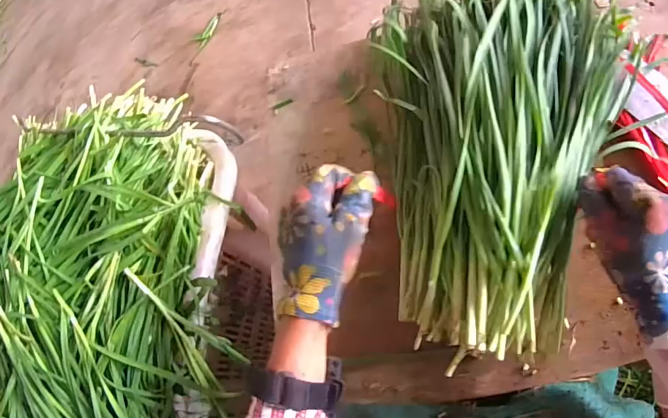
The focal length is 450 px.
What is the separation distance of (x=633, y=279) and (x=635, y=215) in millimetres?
49

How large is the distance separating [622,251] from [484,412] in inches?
6.99

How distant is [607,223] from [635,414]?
0.758 ft

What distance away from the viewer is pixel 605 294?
368 millimetres

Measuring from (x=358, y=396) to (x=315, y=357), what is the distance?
4.77 inches

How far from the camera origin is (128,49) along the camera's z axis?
126.0 centimetres

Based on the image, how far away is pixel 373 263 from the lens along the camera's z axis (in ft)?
1.48

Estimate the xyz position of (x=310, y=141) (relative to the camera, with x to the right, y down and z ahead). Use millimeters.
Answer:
(-27, -76, 512)

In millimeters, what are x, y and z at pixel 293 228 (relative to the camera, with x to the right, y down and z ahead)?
(-31, 15, 342)

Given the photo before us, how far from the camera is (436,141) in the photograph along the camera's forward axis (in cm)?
39.3

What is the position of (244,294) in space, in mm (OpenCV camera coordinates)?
(-125, 119, 610)

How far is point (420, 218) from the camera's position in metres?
0.39

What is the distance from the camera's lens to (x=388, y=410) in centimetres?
38.1

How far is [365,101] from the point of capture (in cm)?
50.6

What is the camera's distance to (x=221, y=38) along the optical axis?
1128mm

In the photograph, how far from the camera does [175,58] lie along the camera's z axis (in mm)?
1155
